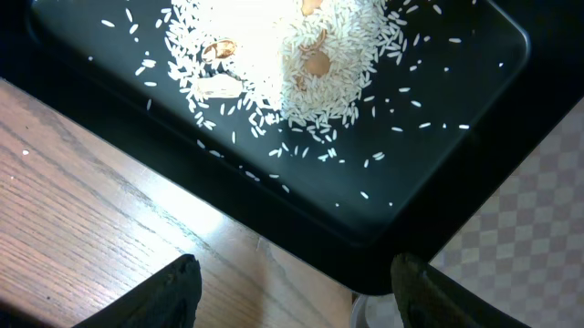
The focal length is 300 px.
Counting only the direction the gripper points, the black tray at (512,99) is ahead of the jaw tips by 10.3 cm.
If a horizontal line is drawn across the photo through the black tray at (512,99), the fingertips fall below it.
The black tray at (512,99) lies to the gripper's right.
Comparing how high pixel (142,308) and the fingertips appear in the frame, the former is lower.
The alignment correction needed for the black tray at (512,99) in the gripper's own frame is 13.0 cm right and 3.0 cm up.
